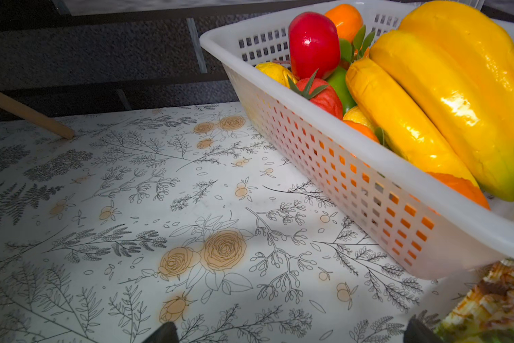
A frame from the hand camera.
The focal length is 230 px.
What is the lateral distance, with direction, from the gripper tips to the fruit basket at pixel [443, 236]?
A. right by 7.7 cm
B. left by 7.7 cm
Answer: A. right by 7.7 cm
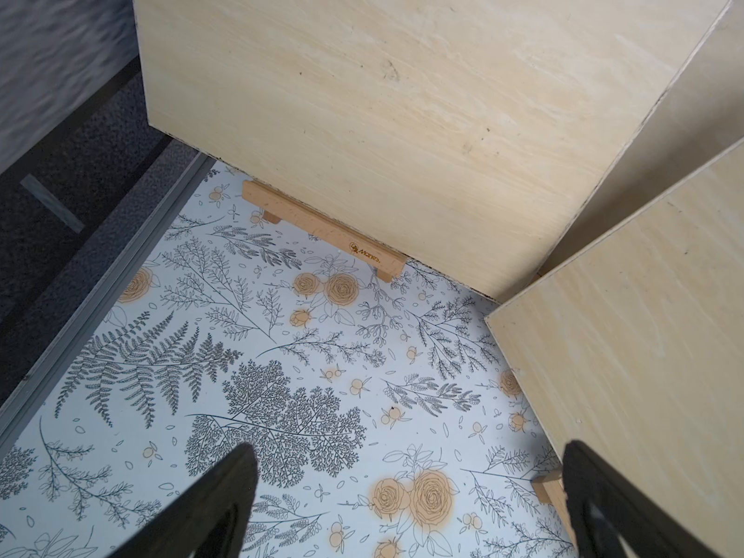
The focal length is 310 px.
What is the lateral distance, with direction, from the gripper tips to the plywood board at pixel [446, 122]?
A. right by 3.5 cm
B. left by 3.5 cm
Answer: A. right by 3.5 cm
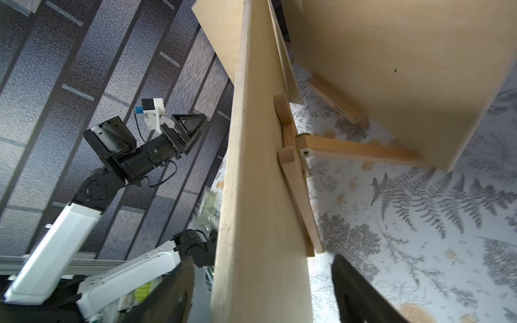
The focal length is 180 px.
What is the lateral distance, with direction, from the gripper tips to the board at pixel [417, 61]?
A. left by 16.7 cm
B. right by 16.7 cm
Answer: B. right by 16.7 cm
